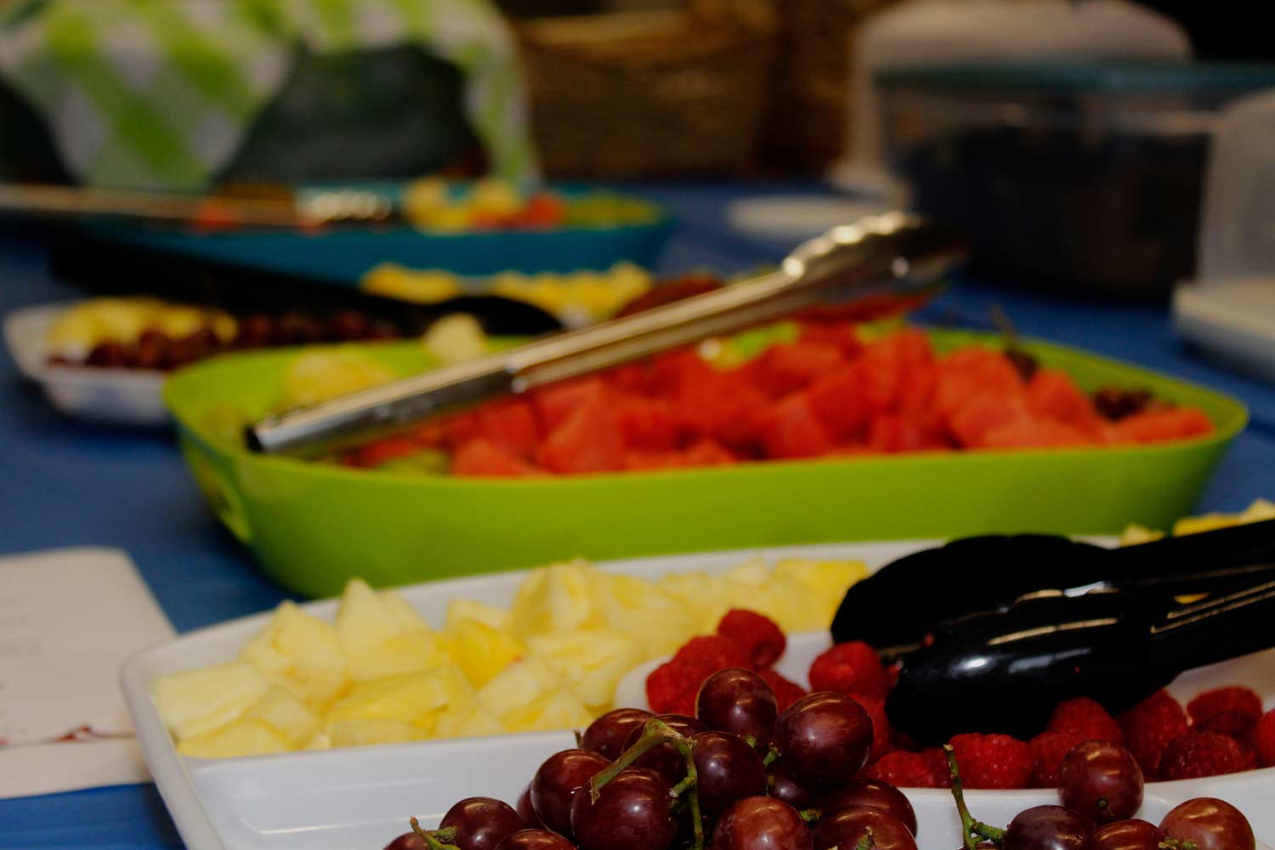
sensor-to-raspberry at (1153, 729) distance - 52.2 centimetres
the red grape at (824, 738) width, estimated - 2.1 centimetres
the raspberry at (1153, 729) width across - 2.0 centimetres
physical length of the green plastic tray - 30.7 centimetres
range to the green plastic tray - 64.8 centimetres
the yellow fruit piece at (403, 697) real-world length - 3.6 centimetres
